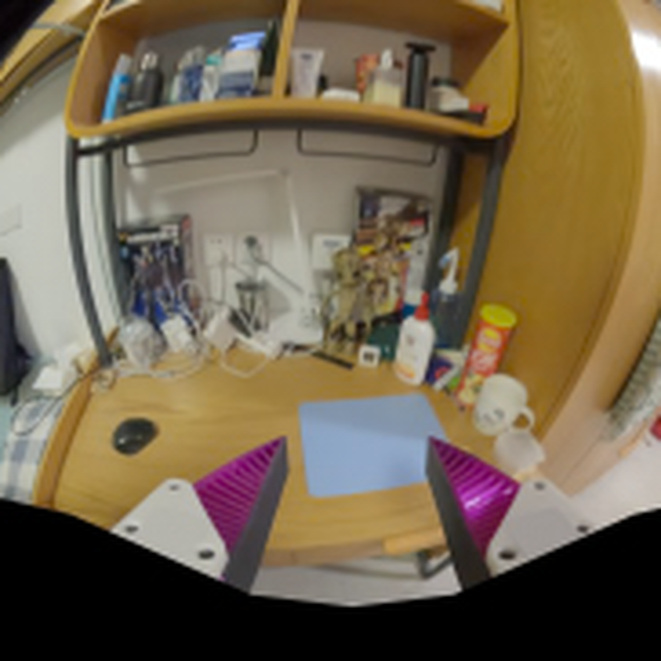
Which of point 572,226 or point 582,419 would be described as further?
point 582,419

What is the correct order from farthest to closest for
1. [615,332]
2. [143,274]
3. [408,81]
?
[143,274] > [408,81] > [615,332]

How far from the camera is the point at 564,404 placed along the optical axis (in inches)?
16.84

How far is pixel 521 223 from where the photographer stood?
507 mm

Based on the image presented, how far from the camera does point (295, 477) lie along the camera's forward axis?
477mm

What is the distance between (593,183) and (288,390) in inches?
26.99

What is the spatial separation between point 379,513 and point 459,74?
0.93 meters

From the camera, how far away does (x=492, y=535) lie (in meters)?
0.07

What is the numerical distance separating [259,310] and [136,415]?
1.286 ft

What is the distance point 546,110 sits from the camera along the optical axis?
35.4 centimetres

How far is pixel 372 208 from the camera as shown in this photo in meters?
0.70

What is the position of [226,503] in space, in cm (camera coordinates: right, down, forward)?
(-3.8, 6.1, 9.6)

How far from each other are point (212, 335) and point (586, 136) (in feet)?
2.76

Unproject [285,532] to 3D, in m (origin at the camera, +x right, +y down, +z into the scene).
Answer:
(-0.071, 0.294, 0.392)

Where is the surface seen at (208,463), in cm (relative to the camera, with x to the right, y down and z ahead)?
(-21.2, 22.8, 48.4)

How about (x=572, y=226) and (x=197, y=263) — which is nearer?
(x=572, y=226)

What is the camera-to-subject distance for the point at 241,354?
2.454ft

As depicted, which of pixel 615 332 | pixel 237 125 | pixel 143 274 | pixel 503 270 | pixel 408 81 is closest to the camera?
pixel 615 332

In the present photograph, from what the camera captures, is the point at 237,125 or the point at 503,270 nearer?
the point at 237,125

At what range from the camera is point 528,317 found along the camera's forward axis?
519 mm

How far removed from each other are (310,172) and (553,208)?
1.789 ft

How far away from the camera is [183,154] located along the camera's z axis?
62.2cm

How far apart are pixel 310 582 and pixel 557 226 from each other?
127.6cm
